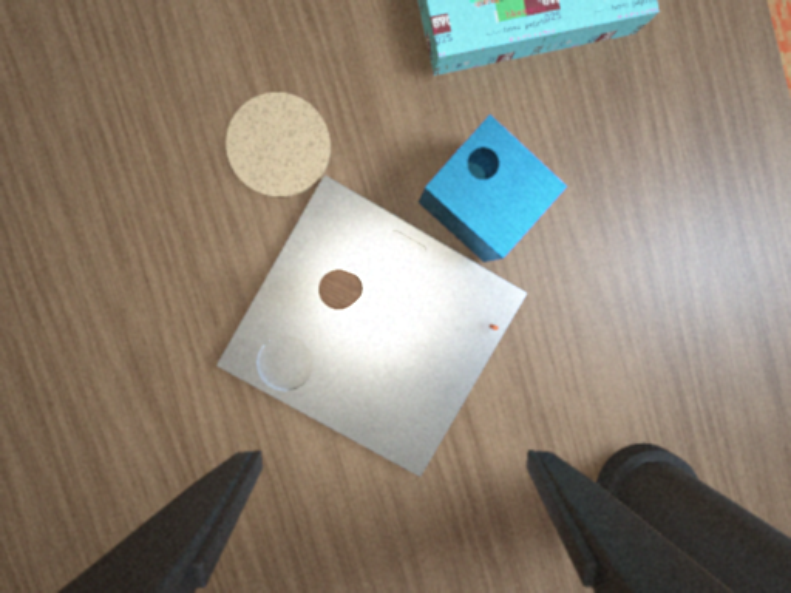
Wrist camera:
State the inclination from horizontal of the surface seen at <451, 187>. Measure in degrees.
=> About 0 degrees.
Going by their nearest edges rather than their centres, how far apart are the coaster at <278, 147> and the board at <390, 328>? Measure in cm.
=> About 0.5 centimeters.
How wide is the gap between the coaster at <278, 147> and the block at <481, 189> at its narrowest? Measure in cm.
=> About 8.8 centimeters.
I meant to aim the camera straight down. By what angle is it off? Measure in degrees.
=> About 3 degrees.
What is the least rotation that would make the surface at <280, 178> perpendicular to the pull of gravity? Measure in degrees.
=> About 0 degrees.
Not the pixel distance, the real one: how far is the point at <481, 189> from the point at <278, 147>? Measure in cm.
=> About 18.1 centimeters.
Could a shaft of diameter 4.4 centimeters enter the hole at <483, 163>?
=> No.
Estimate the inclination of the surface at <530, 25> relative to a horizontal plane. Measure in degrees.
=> About 0 degrees.
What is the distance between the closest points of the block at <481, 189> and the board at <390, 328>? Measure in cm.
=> About 0.6 centimeters.
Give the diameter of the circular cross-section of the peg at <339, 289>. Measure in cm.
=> About 2.9 centimeters.
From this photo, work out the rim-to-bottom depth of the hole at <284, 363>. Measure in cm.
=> About 0.7 centimeters.
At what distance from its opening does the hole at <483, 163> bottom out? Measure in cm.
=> About 4.0 centimeters.
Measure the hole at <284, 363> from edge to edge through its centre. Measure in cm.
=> About 4.9 centimeters.
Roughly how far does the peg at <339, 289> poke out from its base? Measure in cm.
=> About 6.7 centimeters.
